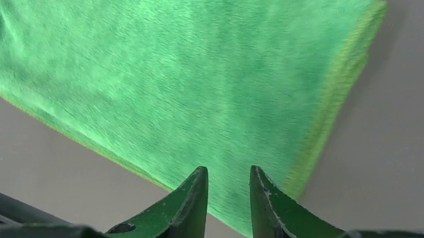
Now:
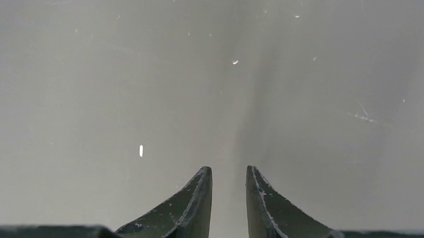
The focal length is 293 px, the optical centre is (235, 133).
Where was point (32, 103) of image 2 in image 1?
[63, 63]
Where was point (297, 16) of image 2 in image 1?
out of view
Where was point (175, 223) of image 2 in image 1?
on the gripper
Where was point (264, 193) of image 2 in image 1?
on the gripper
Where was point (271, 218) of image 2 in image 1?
on the gripper
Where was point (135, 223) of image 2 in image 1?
on the gripper
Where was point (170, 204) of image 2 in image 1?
on the gripper
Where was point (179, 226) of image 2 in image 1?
on the gripper
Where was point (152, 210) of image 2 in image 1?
on the gripper
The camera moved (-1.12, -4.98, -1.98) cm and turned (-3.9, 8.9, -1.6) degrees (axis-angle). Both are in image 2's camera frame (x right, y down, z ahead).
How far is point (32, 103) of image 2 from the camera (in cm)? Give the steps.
Same point in image 1: (63, 63)
Lens distortion: small
Without the rotation = (63, 63) rotated by (3.9, -8.9, 1.6) degrees = (-7, 26)
Shift in y = 26 - 103 = -77 px
Pixels from centre = 26 - 133 = -107 px
Depth = (focal length · move down - pixels from centre · move ahead) / shift = (293 · (-4.98) - (-107) · (-1.98)) / (-77) = (-1459.14 - 211.86) / (-77) = -1671 / (-77) = 21.7 cm
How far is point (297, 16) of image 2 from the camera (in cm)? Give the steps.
Same point in image 1: out of view, so can't triangulate
Estimated depth ≈ 17.1 cm
